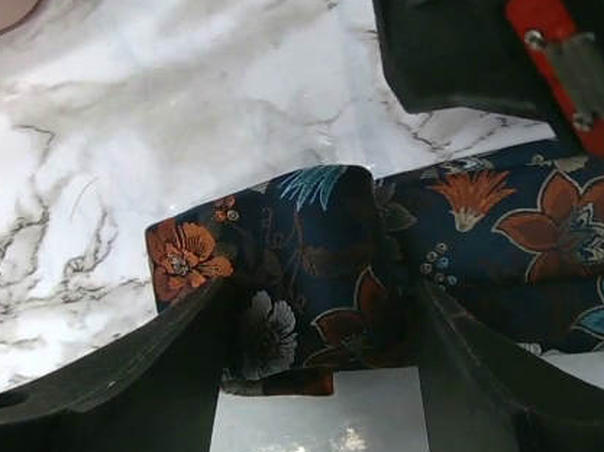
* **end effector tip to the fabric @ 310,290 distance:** 24mm
